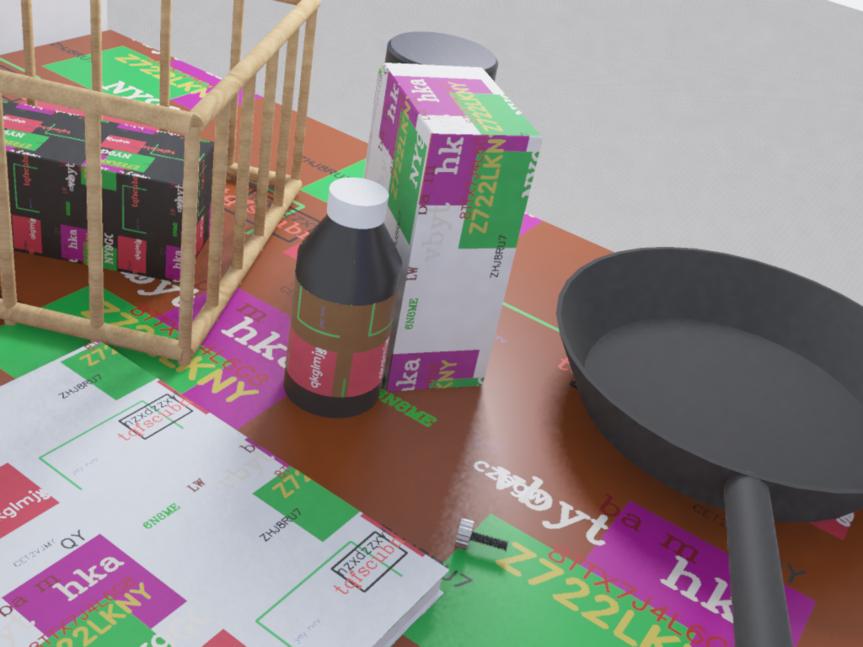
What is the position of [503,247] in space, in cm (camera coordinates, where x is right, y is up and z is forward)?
(3.9, 4.1, 55.2)

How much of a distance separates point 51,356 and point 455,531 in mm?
245

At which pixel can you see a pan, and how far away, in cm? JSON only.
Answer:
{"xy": [726, 397], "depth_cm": 63.3}

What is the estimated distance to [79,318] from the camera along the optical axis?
1.894ft

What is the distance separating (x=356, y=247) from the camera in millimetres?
512

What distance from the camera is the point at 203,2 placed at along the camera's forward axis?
123.82 inches

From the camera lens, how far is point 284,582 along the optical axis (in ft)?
1.445

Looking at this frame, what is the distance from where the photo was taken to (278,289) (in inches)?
25.92

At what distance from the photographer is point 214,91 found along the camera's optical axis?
20.62 inches

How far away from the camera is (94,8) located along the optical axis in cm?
71.5

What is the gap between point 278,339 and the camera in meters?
0.613

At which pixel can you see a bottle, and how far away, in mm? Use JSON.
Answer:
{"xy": [343, 304], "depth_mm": 520}

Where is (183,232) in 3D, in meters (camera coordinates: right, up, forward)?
(-0.129, 0.047, 0.531)

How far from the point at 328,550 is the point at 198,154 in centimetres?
20.5

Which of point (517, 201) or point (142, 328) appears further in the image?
point (142, 328)

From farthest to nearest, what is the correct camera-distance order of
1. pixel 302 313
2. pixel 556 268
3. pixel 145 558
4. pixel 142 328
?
1. pixel 556 268
2. pixel 142 328
3. pixel 302 313
4. pixel 145 558

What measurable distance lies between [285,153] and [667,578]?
1.249 ft

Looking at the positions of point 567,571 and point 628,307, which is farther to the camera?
point 628,307

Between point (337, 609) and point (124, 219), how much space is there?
30.3 centimetres
